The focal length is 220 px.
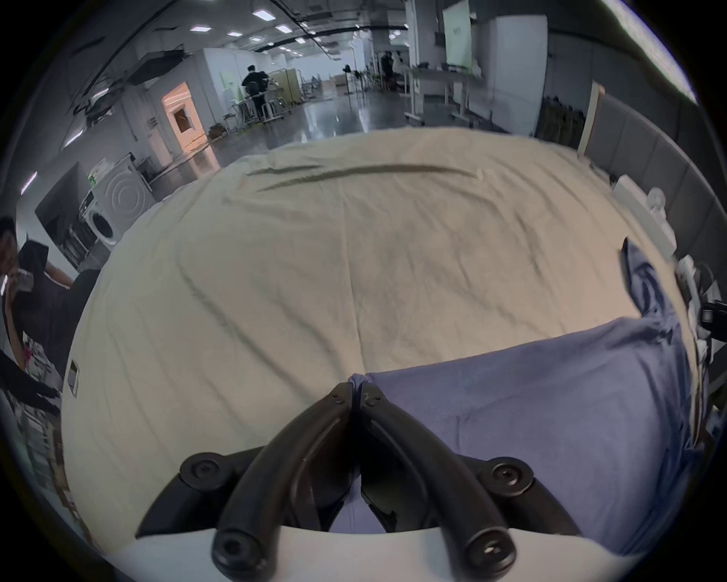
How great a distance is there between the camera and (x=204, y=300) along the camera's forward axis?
20.5 cm

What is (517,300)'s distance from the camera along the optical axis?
170mm

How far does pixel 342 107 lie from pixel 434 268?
4606 millimetres

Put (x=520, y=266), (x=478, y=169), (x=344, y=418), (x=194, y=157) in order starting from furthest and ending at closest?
1. (x=194, y=157)
2. (x=478, y=169)
3. (x=520, y=266)
4. (x=344, y=418)

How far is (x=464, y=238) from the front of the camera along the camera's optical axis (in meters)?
0.217

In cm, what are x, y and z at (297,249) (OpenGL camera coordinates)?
(-7.4, 4.8, -23.1)

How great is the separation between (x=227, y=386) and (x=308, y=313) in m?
0.099

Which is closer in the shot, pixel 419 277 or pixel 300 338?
pixel 300 338

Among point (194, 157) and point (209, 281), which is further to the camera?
point (194, 157)

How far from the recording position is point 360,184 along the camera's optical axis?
0.299 meters

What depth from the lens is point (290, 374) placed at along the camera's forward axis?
154 mm

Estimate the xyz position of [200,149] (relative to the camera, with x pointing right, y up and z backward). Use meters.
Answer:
(-4.157, 3.625, -3.606)

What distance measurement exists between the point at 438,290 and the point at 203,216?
0.431 m

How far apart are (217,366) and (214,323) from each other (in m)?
0.049

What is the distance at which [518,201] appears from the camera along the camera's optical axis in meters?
0.255

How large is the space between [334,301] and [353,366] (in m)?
0.061

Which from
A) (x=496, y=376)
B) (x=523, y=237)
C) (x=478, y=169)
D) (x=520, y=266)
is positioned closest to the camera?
(x=496, y=376)

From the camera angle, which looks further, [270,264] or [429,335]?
[270,264]

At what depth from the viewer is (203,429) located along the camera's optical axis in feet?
0.418

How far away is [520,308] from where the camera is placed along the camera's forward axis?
165 mm

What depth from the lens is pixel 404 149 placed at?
37.2 cm

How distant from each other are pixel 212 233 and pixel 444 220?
343 mm

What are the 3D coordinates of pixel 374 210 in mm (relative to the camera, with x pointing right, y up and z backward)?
(13, 102, -257)
